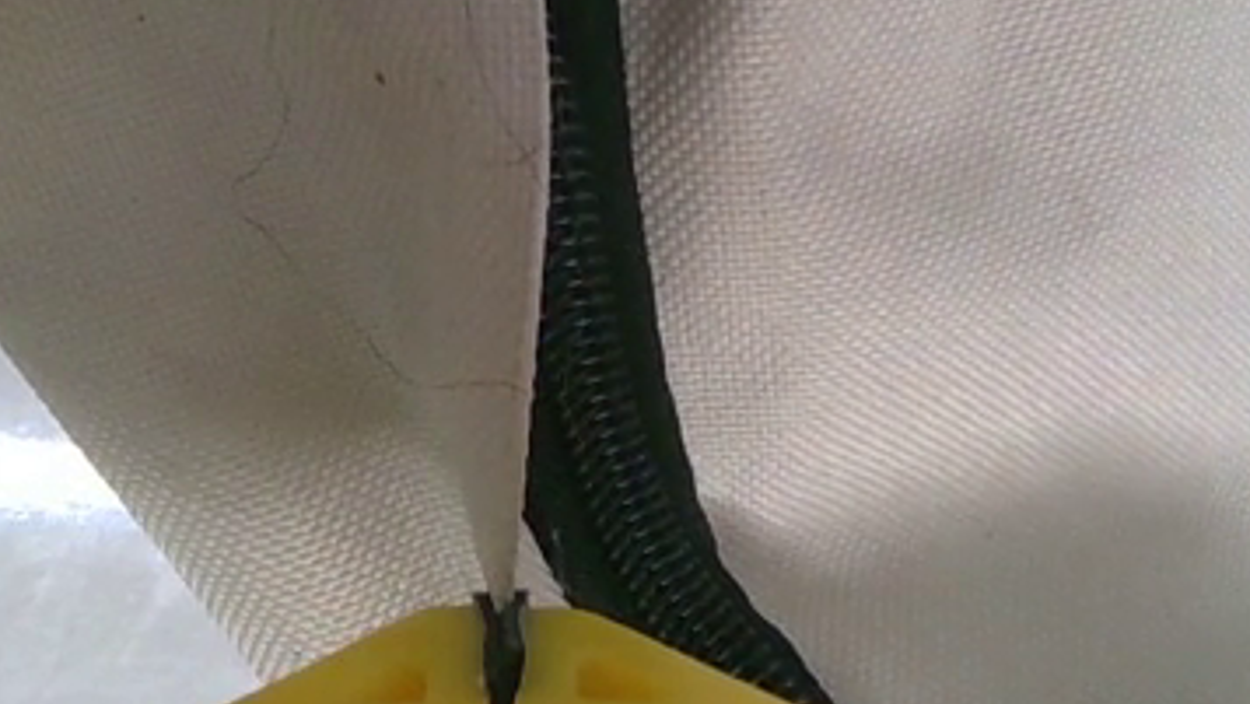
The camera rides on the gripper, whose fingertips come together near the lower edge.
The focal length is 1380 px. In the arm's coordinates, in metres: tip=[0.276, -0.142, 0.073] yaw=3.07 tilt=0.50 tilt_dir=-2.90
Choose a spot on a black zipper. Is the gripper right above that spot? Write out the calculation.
Black zipper: at (589, 383)
Spot straight below the gripper: (429, 576)
Offset right in the picture ≈ 0.010 m
Offset up in the picture ≈ 0.016 m
Picture right, in the arm's axes = (cos(yaw), sin(yaw)) = (cos(3.07), sin(3.07)) = (-0.997, 0.072)
Picture up, in the arm's axes = (-sin(yaw), cos(yaw)) = (-0.072, -0.997)
Move = offset right * picture right + offset up * picture up = 0.010 * (-0.997, 0.072) + 0.016 * (-0.072, -0.997) = (-0.011, -0.015) m
New position = tip + move = (0.276, -0.142) + (-0.011, -0.015) = (0.265, -0.157) m
Length of the move = sqrt((-0.011)^2 + (-0.015)^2) = 0.019 m
Lined up (within 0.02 m)? 0.019 < 0.02, so yes
